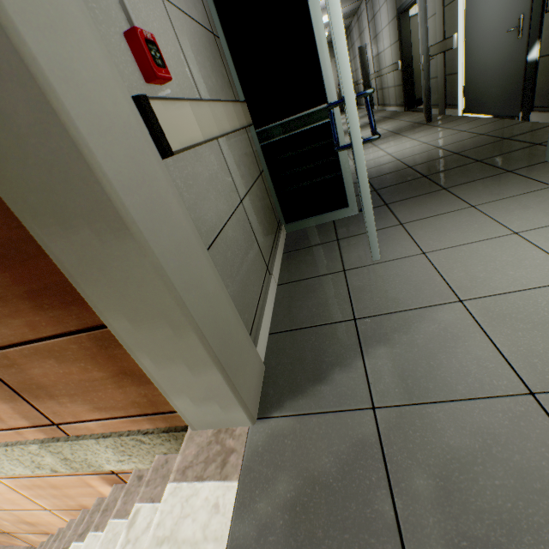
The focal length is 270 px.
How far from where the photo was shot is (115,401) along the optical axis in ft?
3.91

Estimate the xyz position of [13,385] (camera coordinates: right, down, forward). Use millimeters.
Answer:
(-1149, 489, 1208)

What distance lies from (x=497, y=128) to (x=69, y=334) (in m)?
4.83

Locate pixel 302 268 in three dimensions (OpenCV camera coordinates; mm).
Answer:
(211, -49, 2082)

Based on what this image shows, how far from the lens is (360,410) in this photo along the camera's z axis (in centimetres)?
103

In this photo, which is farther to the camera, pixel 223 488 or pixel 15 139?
pixel 223 488

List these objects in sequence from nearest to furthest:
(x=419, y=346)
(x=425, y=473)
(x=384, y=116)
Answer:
(x=425, y=473) → (x=419, y=346) → (x=384, y=116)

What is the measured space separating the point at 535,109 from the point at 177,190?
14.3 feet

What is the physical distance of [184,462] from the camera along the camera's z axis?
1.08 m

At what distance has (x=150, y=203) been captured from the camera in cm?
78

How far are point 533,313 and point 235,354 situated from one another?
1239mm

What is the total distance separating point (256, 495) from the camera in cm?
91

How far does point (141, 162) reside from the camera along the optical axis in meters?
0.79

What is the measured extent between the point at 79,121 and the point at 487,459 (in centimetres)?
138

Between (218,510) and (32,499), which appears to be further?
(32,499)

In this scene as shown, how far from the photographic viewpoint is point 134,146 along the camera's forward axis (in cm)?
77

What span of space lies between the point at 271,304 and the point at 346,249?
0.77 meters

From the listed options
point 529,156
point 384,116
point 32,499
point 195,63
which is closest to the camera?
point 195,63

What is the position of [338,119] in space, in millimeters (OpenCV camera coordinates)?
(519, -1258, 2230)

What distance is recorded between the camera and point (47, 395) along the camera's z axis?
1.22 m

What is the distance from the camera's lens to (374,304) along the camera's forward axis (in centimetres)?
149

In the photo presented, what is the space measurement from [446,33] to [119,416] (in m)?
6.92

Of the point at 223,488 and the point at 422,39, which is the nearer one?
the point at 223,488
